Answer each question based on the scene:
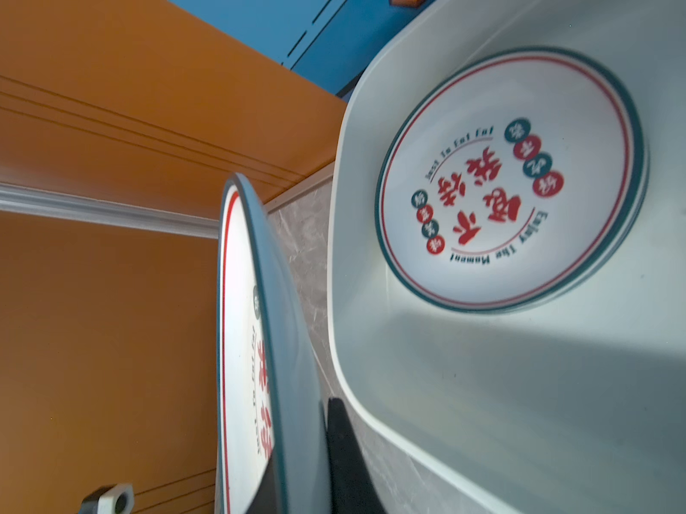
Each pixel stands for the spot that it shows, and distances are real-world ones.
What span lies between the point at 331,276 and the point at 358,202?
8.4cm

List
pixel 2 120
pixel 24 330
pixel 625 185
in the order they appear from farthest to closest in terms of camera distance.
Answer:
1. pixel 24 330
2. pixel 2 120
3. pixel 625 185

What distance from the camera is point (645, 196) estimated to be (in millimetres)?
207

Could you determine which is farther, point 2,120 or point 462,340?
point 2,120

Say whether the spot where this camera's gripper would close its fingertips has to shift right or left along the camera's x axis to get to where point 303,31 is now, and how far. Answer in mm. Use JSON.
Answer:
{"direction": "left", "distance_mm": 28}

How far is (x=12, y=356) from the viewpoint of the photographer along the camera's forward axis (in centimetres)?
53.7

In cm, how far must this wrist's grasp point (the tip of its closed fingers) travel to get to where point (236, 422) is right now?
12.1

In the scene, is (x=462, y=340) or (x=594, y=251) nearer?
(x=594, y=251)

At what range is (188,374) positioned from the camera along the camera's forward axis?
0.74 metres

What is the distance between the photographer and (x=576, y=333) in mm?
227

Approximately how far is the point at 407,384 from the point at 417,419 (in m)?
0.05

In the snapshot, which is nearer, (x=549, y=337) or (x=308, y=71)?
(x=549, y=337)

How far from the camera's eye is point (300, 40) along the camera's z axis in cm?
27.6

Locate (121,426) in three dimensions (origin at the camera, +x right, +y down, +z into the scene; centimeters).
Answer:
(-52.2, 37.3, 63.9)

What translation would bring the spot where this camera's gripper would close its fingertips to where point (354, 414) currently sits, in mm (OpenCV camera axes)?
(23, 144, 289)

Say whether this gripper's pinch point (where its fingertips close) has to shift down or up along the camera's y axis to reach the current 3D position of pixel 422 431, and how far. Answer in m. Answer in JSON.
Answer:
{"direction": "down", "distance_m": 0.076}

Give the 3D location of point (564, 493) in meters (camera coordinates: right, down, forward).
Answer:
(0.123, 0.124, 0.179)

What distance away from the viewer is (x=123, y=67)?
0.29m

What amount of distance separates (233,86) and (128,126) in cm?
18.6

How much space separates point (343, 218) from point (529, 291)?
6.82 inches

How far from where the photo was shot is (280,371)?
0.225ft

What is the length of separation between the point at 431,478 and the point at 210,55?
46.0cm

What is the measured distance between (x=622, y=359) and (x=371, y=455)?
0.27 m

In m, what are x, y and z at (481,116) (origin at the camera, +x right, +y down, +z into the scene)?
(0.119, -0.115, 0.262)

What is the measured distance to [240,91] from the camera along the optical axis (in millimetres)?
336

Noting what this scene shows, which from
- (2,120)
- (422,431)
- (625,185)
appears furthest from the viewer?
(2,120)

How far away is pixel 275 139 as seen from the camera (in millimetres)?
436
